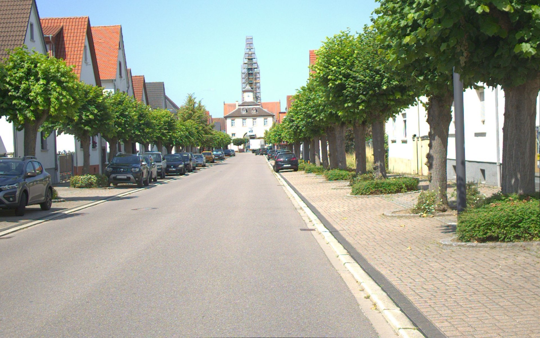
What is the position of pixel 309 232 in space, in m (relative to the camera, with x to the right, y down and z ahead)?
(0.76, 1.23, 17.95)

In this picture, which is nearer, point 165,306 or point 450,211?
point 165,306

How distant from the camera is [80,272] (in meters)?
12.2

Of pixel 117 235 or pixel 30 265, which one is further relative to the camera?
pixel 117 235

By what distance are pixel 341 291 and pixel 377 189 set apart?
18.4 meters

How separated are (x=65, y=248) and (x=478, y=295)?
8207 mm

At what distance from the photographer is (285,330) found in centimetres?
825

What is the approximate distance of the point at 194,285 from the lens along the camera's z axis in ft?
35.5

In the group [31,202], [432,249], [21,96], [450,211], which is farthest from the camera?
[21,96]

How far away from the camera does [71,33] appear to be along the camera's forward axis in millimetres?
61682

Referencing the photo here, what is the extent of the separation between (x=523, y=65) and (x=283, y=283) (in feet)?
15.7

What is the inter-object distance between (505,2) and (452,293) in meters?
4.22

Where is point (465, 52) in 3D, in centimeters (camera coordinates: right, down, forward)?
(282, -160, 1374)

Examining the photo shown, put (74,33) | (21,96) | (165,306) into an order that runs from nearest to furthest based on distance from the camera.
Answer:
(165,306) < (21,96) < (74,33)

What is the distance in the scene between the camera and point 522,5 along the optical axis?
12.4 m

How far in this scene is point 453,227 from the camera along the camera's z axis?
17.0m

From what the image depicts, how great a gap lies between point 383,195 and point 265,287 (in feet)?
56.6

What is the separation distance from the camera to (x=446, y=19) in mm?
13857

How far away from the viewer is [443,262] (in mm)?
12259

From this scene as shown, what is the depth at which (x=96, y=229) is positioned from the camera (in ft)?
62.7

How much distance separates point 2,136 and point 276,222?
2713 centimetres

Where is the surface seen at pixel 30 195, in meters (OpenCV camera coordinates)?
(-6.27, 0.79, 25.43)

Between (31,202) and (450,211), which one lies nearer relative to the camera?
(450,211)
